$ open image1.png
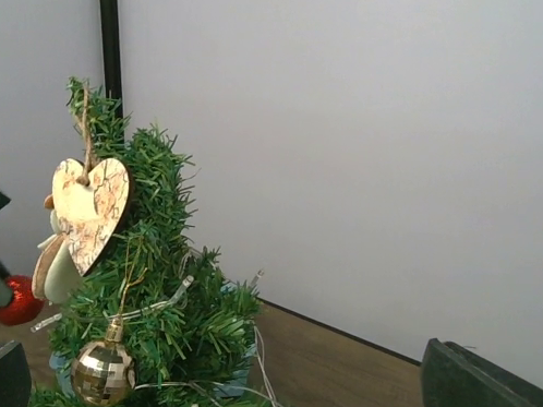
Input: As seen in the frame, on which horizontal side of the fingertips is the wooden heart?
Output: left
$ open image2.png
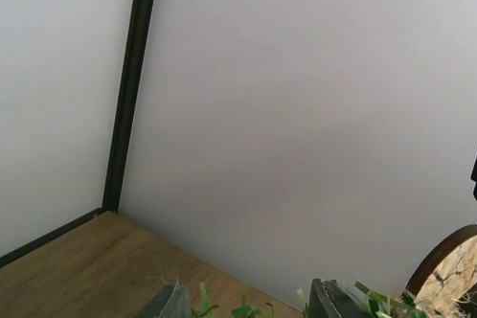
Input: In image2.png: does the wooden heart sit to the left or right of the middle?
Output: right
